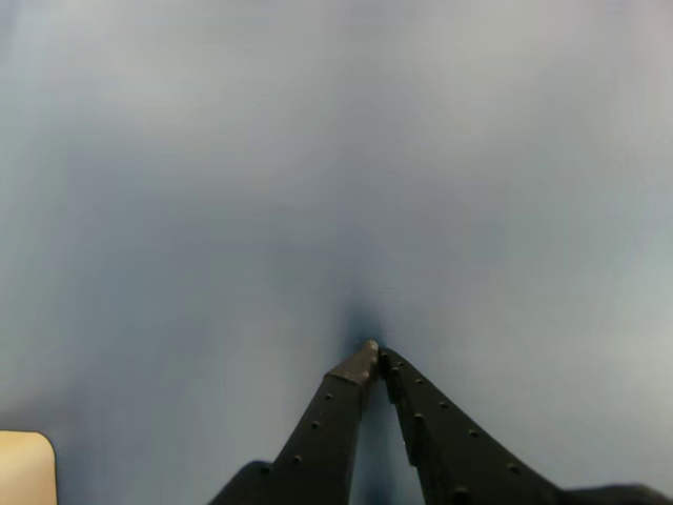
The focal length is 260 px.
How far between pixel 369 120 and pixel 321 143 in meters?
0.026

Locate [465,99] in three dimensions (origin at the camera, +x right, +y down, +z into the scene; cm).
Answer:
(6.4, -7.2, 12.2)

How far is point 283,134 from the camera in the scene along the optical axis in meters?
0.129

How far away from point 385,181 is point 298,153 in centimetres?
4.5

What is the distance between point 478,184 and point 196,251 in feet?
0.449

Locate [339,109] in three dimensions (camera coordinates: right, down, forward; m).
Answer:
(0.005, -0.070, 0.127)

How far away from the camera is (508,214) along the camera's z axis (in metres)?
0.115

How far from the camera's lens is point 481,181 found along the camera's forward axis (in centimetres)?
11.8

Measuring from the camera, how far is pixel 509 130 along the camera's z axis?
0.119m

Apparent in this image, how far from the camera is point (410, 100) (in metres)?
0.124

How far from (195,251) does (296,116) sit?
0.084 meters

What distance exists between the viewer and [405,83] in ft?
0.411

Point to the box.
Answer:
[26,467]

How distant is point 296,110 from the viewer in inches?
5.08

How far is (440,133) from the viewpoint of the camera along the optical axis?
12.2 centimetres
